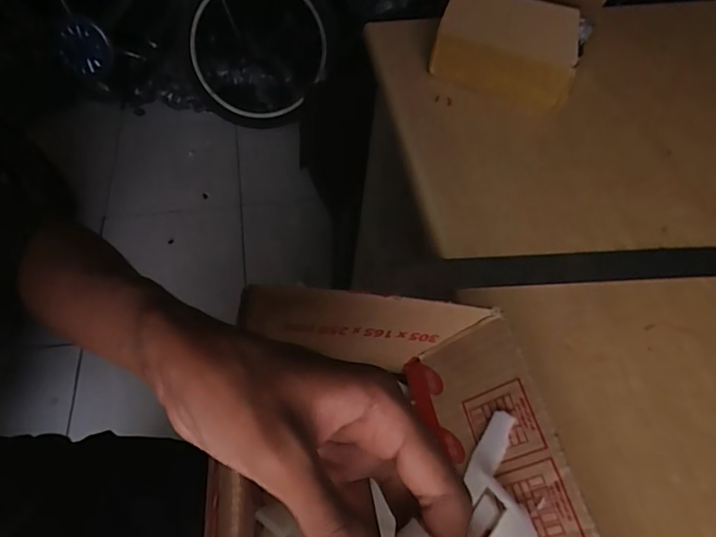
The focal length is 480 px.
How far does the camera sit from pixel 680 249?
431mm

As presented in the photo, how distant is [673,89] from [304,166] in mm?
1065

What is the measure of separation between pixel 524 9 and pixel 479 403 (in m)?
0.383

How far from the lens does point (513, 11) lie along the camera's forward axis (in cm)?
48.4

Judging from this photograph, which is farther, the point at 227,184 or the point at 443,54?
the point at 227,184

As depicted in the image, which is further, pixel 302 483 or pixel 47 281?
pixel 47 281

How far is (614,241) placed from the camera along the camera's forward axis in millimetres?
429

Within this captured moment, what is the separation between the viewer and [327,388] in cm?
18.0

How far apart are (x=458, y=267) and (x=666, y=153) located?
262 mm

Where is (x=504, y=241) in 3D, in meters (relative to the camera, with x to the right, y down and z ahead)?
(0.116, -0.023, 0.417)

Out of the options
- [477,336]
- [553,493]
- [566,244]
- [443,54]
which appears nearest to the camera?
[553,493]

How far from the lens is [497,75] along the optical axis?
1.683 ft

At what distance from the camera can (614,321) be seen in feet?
1.260

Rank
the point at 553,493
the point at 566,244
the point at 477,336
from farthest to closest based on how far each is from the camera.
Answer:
the point at 566,244
the point at 477,336
the point at 553,493

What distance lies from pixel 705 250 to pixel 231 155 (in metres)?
1.254

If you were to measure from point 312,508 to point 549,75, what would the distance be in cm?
47.6

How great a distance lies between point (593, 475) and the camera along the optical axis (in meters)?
0.323

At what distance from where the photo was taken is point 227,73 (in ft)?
4.709

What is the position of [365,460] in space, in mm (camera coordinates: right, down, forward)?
(1, 77, 200)

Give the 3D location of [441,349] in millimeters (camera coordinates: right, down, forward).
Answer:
(55, 54, 346)

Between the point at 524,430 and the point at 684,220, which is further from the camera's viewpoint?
the point at 684,220

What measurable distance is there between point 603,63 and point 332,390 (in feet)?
1.734

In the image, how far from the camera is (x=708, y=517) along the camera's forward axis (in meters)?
0.316
